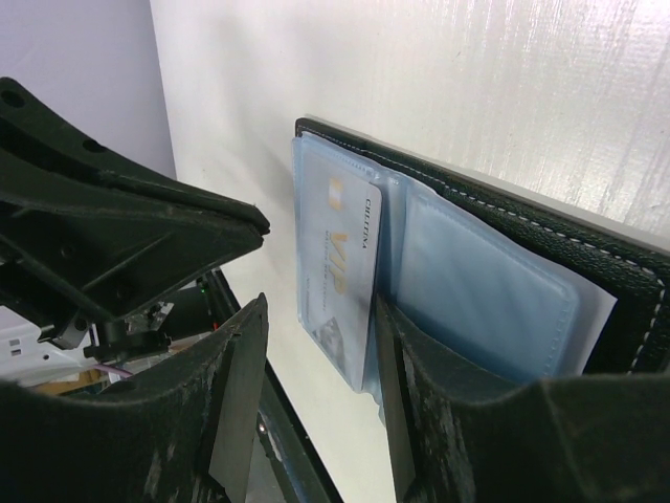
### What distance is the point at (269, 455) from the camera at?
approximately 17.1 inches

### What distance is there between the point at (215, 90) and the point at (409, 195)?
approximately 10.4 inches

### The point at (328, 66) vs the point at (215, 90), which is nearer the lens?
the point at (328, 66)

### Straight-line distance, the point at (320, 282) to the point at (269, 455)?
approximately 13.1 inches

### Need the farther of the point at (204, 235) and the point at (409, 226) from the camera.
the point at (204, 235)

